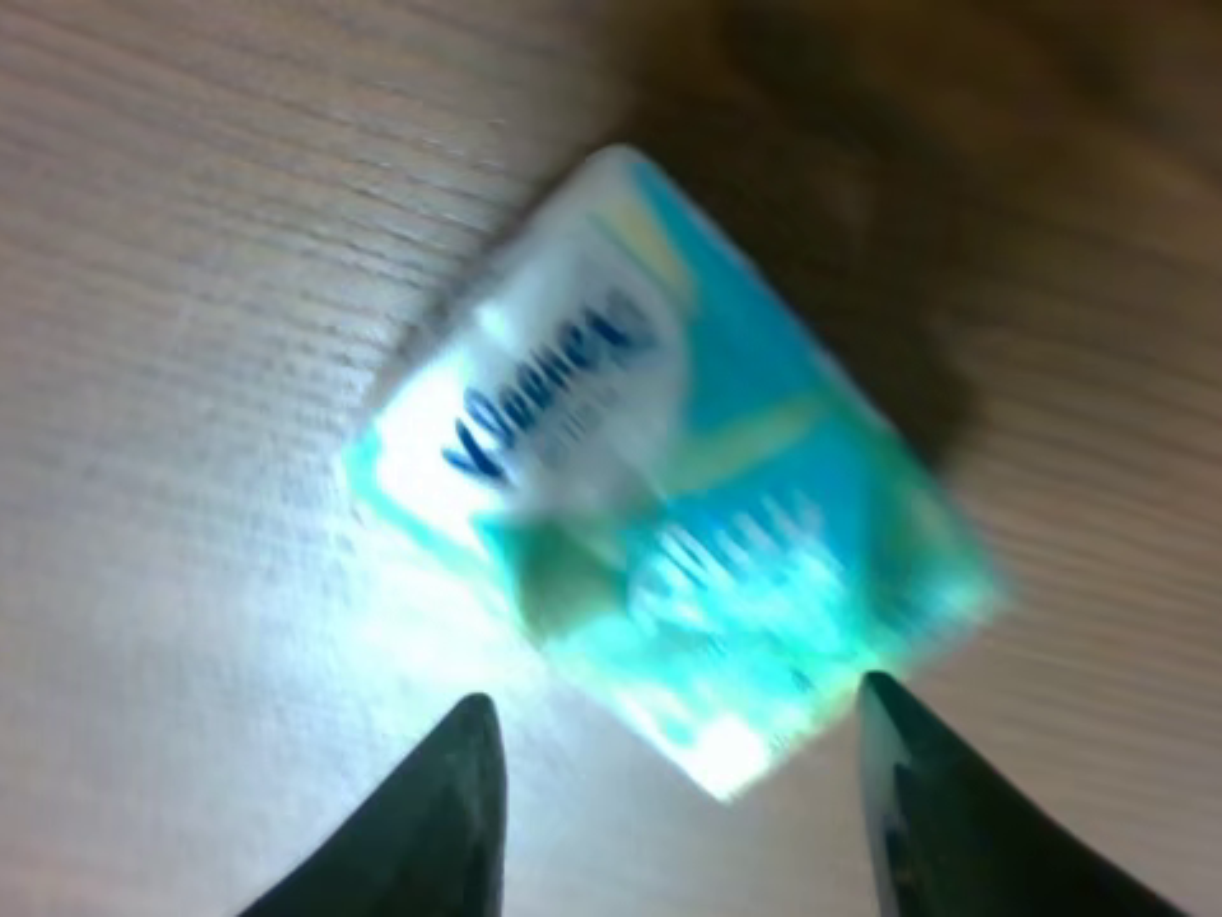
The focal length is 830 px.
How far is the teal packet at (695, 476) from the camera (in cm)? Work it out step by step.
Real span ≈ 5.4 cm
Opposite edges: (528, 639), (824, 352)
Span in the image = √((824 − 528)² + (639 − 352)²) = 412 px
Depth = focal length × real span / span in the image = 830 × 5.4 / 412 = 10.9 cm
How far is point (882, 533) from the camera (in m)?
0.104
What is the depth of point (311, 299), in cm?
11.8
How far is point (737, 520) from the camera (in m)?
0.104
